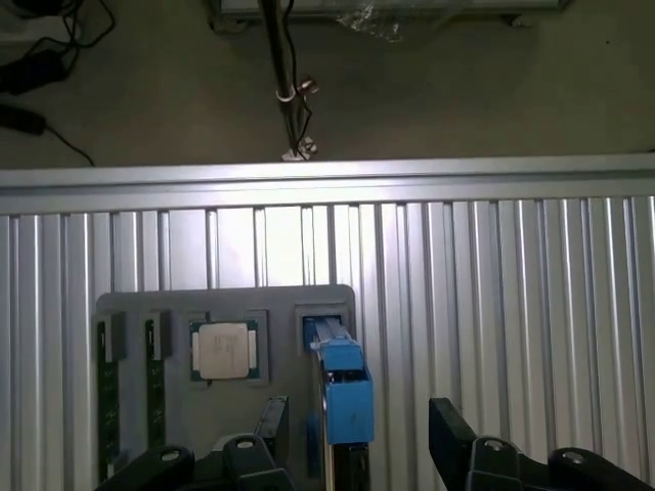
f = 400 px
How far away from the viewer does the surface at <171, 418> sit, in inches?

12.2 inches, roughly.

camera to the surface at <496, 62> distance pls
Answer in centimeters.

About 120.7 centimeters from the camera.

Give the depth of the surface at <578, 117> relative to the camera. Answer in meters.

Maybe 1.208 meters.

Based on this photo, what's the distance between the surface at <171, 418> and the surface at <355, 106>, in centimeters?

approx 103.8 centimeters

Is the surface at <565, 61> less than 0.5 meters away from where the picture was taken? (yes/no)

No

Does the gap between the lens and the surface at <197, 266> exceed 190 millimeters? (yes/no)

Yes

